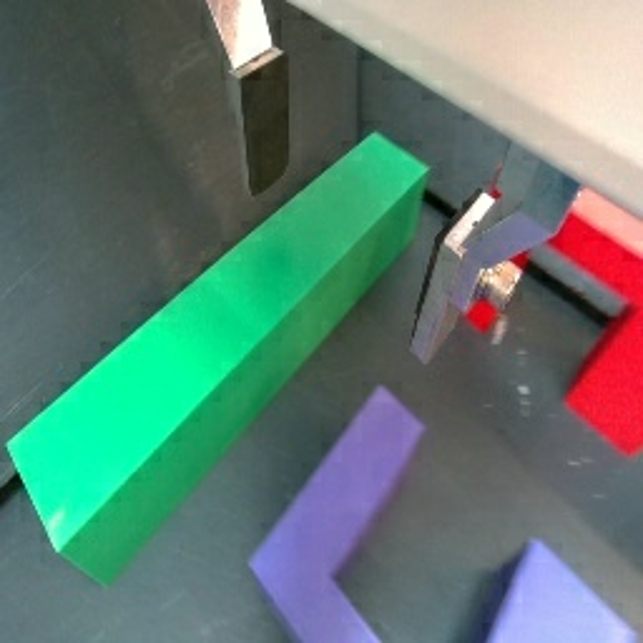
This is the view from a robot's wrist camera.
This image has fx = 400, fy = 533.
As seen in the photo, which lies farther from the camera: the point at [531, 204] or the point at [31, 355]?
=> I'd go with the point at [31, 355].
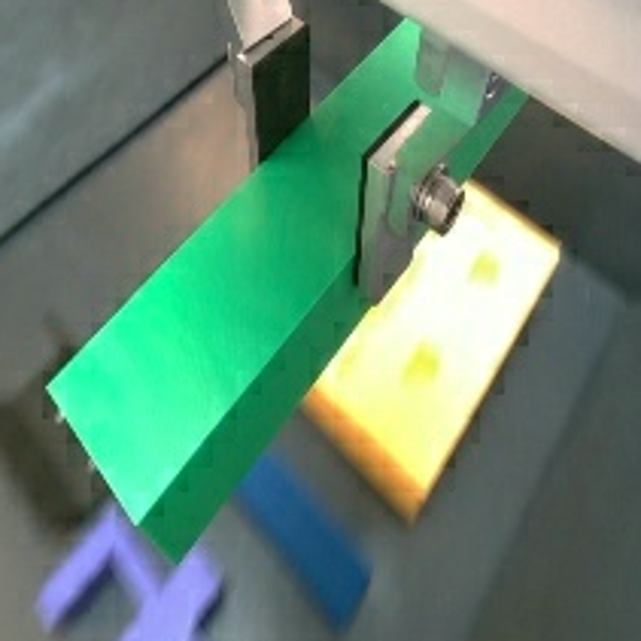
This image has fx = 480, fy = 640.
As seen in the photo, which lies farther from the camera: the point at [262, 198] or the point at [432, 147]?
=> I'd go with the point at [262, 198].
